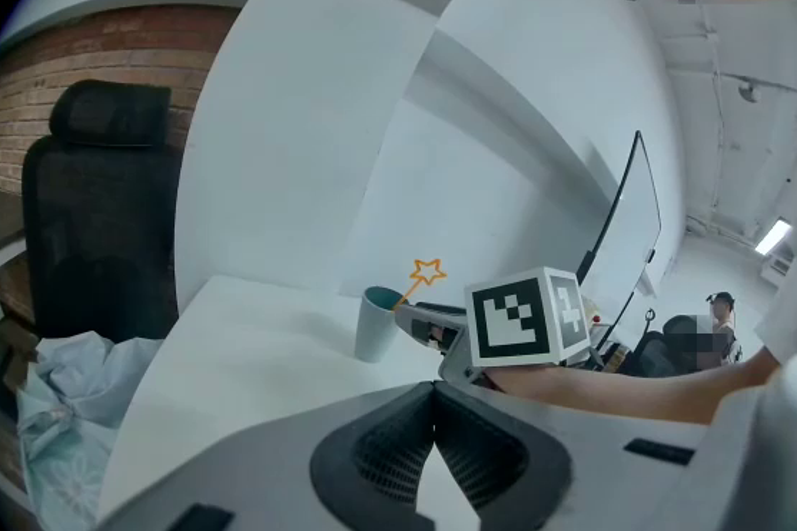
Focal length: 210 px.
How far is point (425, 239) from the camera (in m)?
0.76
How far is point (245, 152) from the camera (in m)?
0.31
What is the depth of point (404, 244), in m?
0.73
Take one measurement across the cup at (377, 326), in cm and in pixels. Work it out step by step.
Actual size ≈ 12.6 cm
Edges: (373, 360), (382, 288)
Apparent size = sqrt((382 - 373)^2 + (360 - 288)^2) = 73 px
